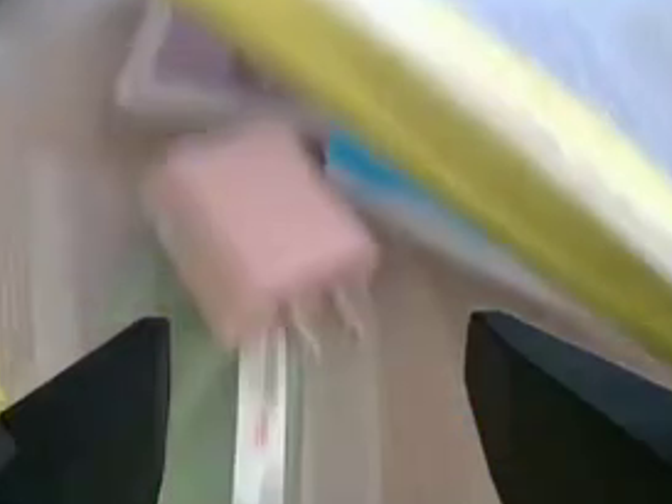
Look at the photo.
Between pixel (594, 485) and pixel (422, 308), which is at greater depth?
pixel (422, 308)
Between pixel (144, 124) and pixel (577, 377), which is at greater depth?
pixel (144, 124)
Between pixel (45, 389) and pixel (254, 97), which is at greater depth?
pixel (254, 97)
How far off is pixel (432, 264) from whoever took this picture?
0.212 metres
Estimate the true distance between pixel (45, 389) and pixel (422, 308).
0.138 metres
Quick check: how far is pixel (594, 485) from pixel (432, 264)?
0.135 metres
